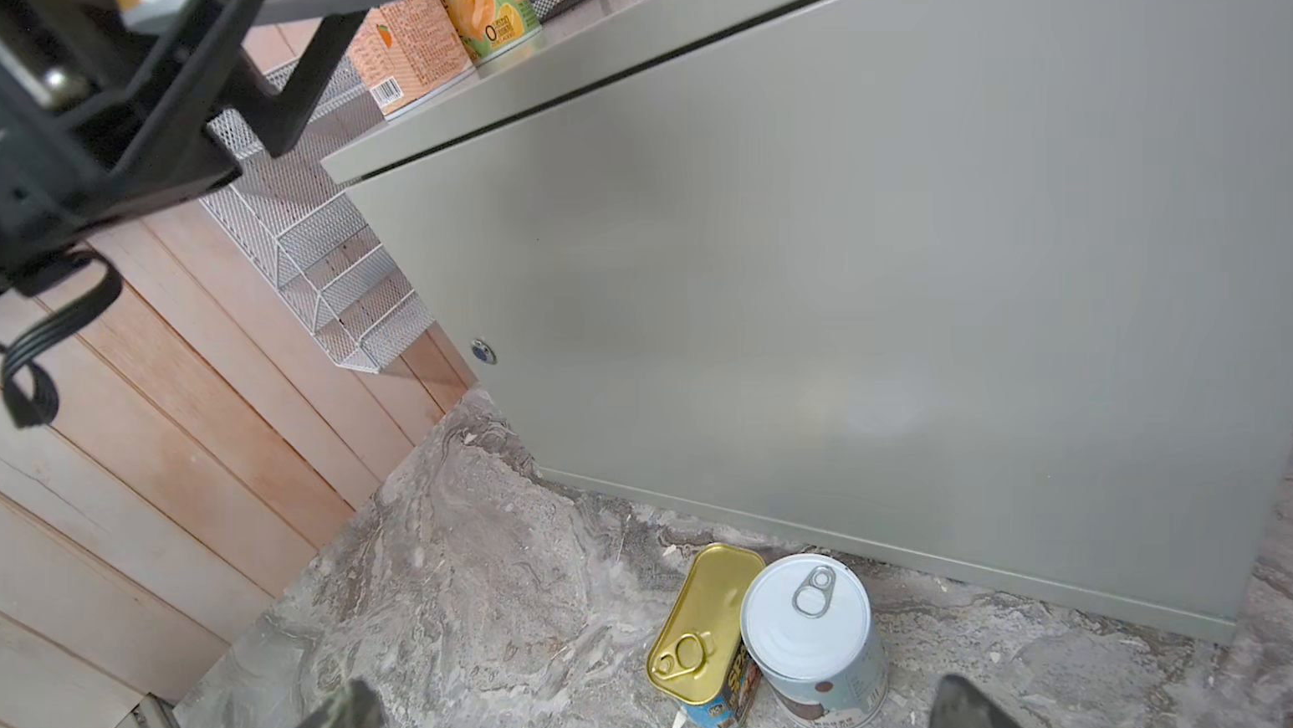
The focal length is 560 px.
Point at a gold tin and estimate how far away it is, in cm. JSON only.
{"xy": [701, 669], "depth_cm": 34.1}
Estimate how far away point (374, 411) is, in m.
0.825
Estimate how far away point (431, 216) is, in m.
0.399
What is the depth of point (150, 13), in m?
0.134
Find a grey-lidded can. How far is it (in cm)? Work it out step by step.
Position in the image: (813, 641)
Edge pixels: (757, 662), (874, 626)
Apparent size = √((874 - 757)² + (662 - 626)²) = 122 px
Physical size ≈ 6.7 cm
Distance = focal length · physical size / apparent size = 560 · 6.7 / 122 = 30.8 cm
